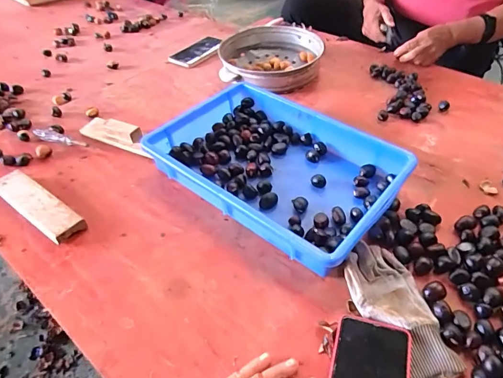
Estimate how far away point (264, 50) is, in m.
0.88
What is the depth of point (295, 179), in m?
0.57
